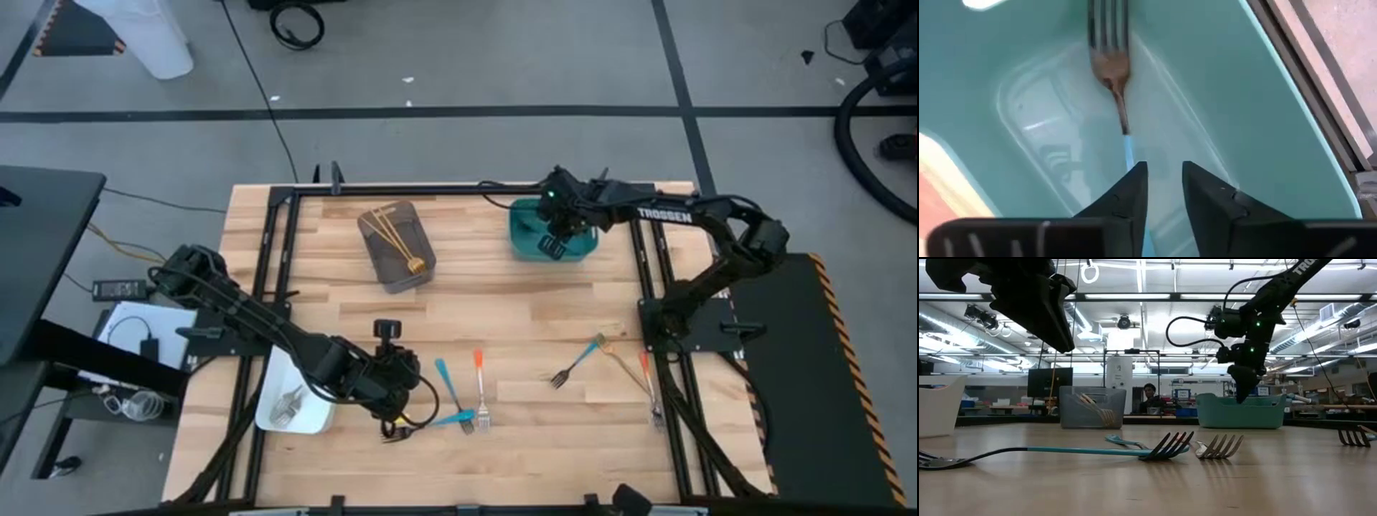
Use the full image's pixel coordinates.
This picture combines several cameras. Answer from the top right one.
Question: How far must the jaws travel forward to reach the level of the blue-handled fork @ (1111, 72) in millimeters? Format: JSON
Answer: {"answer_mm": 63}

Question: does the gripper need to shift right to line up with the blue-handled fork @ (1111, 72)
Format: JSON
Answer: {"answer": false}

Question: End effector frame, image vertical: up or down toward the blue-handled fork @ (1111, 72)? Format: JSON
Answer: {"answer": "up"}

